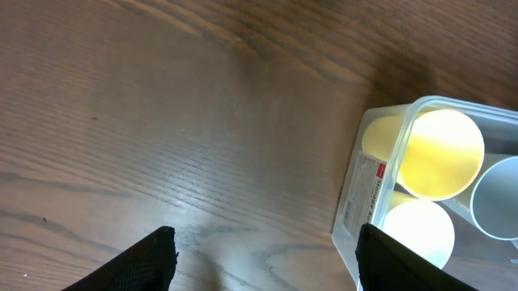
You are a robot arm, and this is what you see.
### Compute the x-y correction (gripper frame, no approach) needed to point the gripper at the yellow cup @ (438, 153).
Right 16.4 cm, then down 4.0 cm.

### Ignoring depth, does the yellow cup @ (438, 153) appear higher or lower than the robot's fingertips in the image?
Higher.

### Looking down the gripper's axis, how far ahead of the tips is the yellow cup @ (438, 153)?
14.3 cm.

